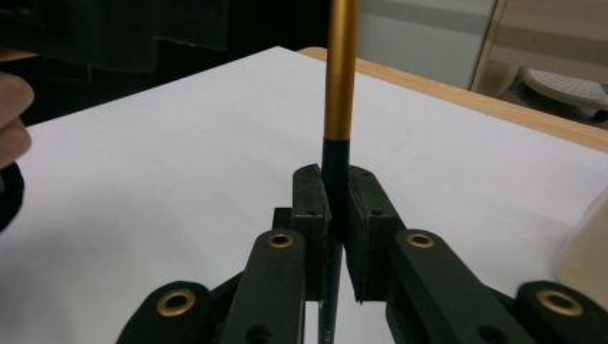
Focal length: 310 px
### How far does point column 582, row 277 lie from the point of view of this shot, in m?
About 0.184 m.

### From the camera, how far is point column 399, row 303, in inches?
Depth: 2.8 in.

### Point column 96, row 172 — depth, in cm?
Point column 96, row 172 sits about 32.0 cm away.

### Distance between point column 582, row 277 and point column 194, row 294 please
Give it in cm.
Around 22.8 cm.

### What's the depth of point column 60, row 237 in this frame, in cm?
25.6 cm or so.

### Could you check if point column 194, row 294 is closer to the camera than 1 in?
No.

